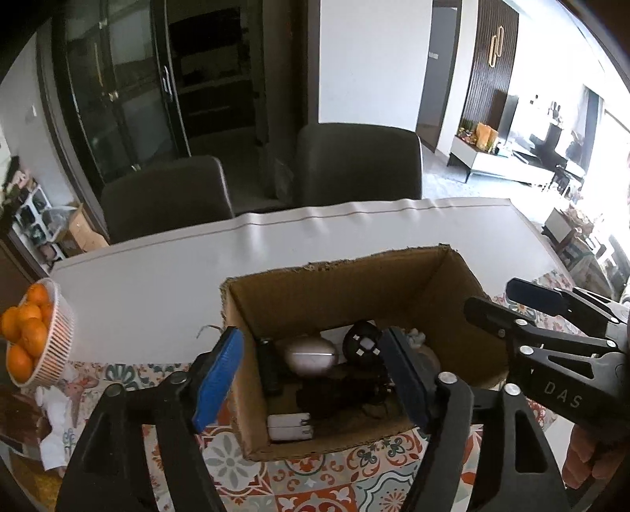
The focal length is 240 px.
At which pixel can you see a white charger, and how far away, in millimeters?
(289,427), 209 millimeters

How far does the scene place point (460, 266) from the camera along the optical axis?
0.709ft

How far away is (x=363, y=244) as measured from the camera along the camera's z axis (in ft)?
1.438

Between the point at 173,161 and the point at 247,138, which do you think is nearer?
the point at 173,161

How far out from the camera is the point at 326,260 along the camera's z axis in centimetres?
41.6

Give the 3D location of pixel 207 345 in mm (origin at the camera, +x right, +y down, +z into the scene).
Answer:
(-151, 112, 312)

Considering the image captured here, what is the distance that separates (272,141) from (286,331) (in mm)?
1369

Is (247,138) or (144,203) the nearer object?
(144,203)

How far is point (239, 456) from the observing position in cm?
21.9

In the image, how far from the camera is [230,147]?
2.351 meters

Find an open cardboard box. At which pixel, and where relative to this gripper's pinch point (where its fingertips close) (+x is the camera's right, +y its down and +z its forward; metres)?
[339,292], offset (0.027, -0.011, 0.109)

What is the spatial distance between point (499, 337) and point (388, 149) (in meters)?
0.640

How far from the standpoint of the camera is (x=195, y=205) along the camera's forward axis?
0.482 meters

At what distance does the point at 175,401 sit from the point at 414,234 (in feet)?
1.590

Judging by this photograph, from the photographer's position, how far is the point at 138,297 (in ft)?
1.170

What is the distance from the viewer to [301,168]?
61.8 centimetres

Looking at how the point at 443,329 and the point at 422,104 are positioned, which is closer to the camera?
the point at 443,329

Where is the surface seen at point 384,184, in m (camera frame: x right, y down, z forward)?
(0.209, -0.240, 0.651)

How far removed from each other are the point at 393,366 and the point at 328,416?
19.7 cm
